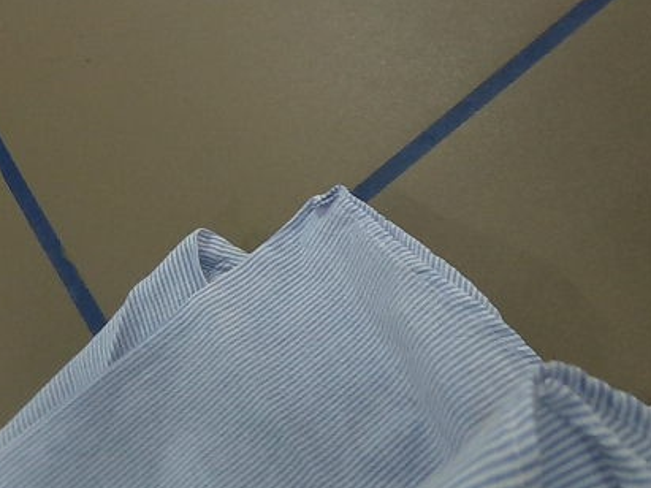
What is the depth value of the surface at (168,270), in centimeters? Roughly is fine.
The surface at (168,270) appears at a camera distance of 35 cm.
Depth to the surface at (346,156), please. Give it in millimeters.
The z-distance from the camera to the surface at (346,156) is 354 mm.
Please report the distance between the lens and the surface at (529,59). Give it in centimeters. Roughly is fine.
The camera is separated from the surface at (529,59) by 34 cm.
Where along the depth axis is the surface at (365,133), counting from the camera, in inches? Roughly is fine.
In this image, the depth of the surface at (365,133) is roughly 14 in.
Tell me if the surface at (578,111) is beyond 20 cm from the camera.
Yep
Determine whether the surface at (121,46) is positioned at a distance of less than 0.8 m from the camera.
Yep
